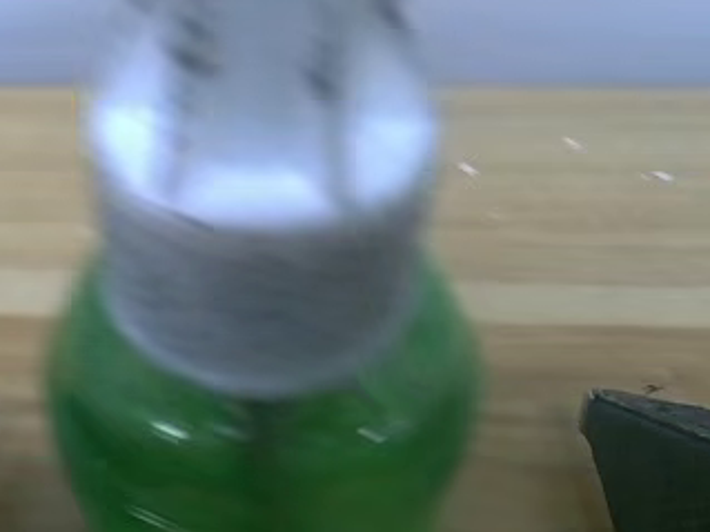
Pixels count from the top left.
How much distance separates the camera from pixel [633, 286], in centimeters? 13.1 centimeters
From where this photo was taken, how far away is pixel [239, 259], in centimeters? 6.2 centimeters
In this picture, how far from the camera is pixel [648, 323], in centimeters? 12.6 centimeters
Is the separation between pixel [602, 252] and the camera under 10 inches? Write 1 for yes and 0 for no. 1
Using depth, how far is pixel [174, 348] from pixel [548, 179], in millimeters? 90 millimeters
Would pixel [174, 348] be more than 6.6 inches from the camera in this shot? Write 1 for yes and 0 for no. 0
